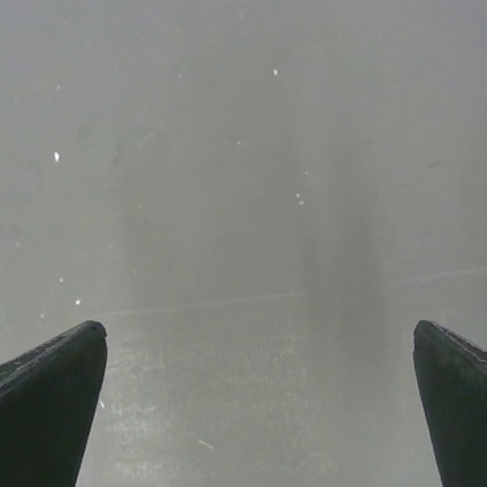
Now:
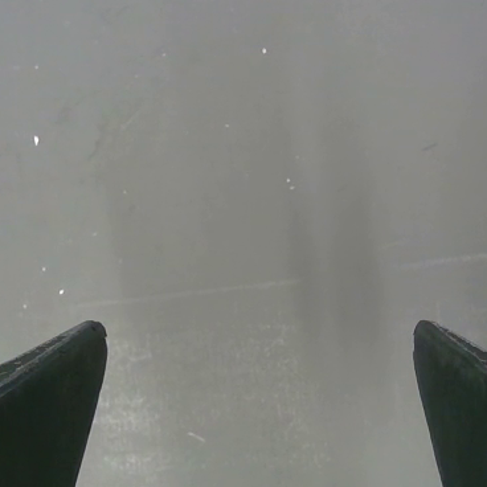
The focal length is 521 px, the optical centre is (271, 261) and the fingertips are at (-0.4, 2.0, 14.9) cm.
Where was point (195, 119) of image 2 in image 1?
[209, 137]
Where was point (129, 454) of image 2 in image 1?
[140, 461]
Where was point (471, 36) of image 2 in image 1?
[476, 58]
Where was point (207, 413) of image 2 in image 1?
[216, 421]
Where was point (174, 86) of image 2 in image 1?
[189, 106]
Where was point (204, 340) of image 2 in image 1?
[215, 350]
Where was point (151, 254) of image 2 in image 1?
[165, 266]
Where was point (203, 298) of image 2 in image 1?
[214, 309]
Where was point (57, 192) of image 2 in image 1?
[75, 206]
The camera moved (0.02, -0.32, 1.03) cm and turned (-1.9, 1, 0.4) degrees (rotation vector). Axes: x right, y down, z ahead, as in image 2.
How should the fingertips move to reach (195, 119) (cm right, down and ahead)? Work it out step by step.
Match in image 1: (209, 137)
Lens distortion: small
Corrected for the turn = (209, 137) rotated by (1.9, -1, -0.4) degrees = (198, 119)
Shift in x = 198 - 195 = 3 px, too small to triangulate
Depth ~ 33.2 cm
Right of the camera = (x - centre x) * depth / focal length = (195 - 271) * 33.2 / 521 = -4.8 cm
Down from the camera = (y - centre y) * depth / focal length = (119 - 261) * 33.2 / 521 = -9.0 cm
From the fingertips = (right, down, depth) - fingertips = (-4.8, -9.0, 33.2) - (-0.4, 2.0, 14.9) = (-4.4, -11.0, 18.3) cm
If I closed now, would that point be between the fingertips? no
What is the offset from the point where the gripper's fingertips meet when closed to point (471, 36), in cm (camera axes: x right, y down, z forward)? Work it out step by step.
Match in image 1: (476, 58)
Lens distortion: small
Corrected for the turn = (476, 58) rotated by (1.9, -1, -0.4) degrees = (467, 38)
Shift in x = 467 - 471 = -4 px, too small to triangulate
Depth ~ 29.7 cm
Right of the camera ~ 11.6 cm
Down from the camera ~ -13.0 cm
From the fingertips = (right, down, depth) - fingertips = (11.6, -13.0, 29.7) - (-0.4, 2.0, 14.9) = (12.0, -15.0, 14.8) cm
If I closed now, would that point be between the fingertips? no
